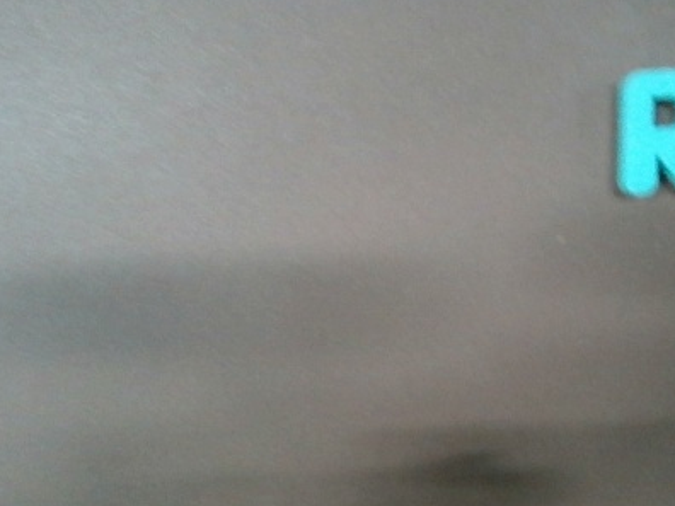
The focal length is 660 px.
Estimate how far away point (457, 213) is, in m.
0.199
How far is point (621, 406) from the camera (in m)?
0.207
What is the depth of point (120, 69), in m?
0.197
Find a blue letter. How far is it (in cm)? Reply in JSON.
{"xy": [655, 147], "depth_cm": 18.4}
